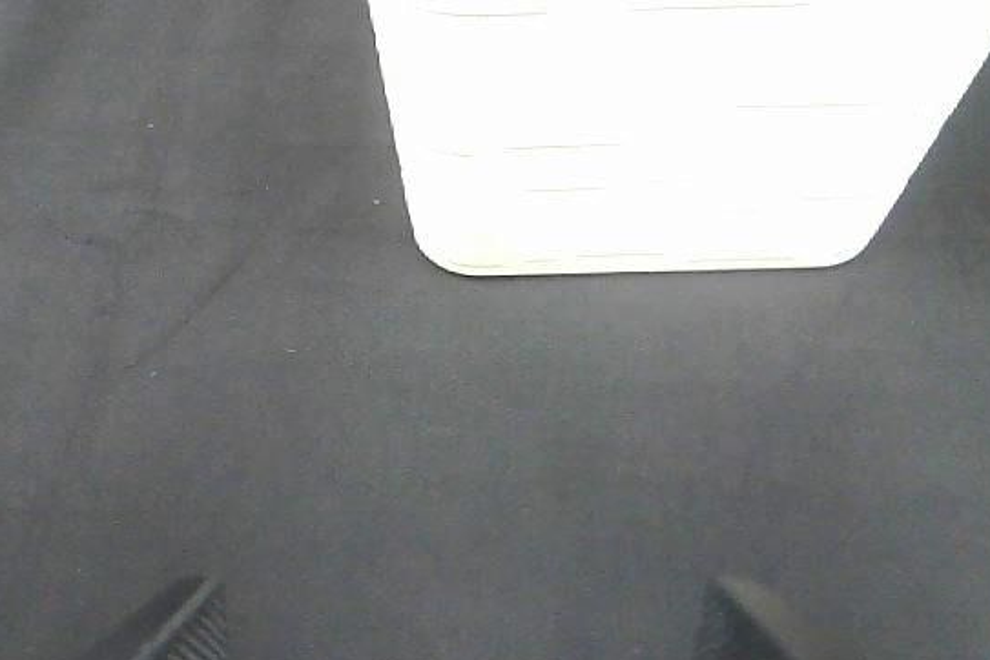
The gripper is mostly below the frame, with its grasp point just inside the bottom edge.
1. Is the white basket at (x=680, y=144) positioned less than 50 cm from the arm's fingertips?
Yes
